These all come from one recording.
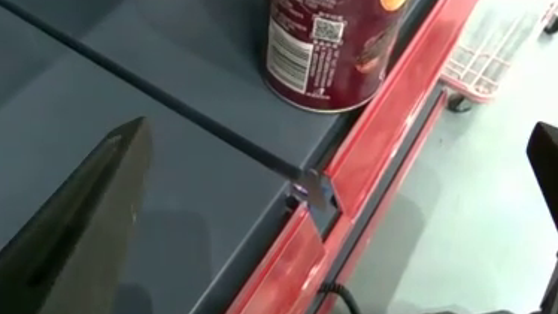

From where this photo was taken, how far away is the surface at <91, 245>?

From the viewpoint of this photo, the surface at <91, 245> is 0.09 m away.

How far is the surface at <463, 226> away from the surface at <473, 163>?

The 3D distance between the surface at <463, 226> and the surface at <473, 163> comes to 0.20 m.

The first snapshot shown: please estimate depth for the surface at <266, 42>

The surface at <266, 42> sits 0.24 m from the camera.

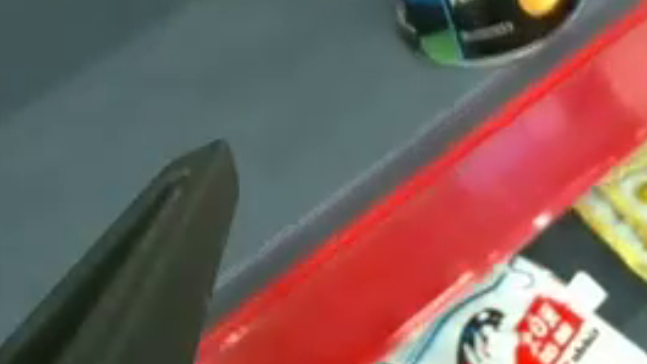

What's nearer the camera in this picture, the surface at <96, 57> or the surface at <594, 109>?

Between the surface at <594, 109> and the surface at <96, 57>, the nearer to the camera turns out to be the surface at <594, 109>.

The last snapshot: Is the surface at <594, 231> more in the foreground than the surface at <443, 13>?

no

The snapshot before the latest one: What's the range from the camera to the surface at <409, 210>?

The distance from the camera to the surface at <409, 210> is 1.26 m.

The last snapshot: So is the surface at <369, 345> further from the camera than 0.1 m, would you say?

yes

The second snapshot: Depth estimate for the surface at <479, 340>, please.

Seen from the camera, the surface at <479, 340> lies at a depth of 0.60 m.

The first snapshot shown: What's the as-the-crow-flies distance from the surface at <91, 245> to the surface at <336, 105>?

The surface at <336, 105> lies at a distance from the surface at <91, 245> of about 0.17 m.

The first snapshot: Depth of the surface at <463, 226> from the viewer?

Along the camera's viewing axis, the surface at <463, 226> is 1.25 m out.

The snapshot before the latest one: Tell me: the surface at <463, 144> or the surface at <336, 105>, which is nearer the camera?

Between the surface at <463, 144> and the surface at <336, 105>, the lens is nearest to the surface at <336, 105>.

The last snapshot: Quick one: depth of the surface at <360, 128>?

The camera is separated from the surface at <360, 128> by 0.25 m.

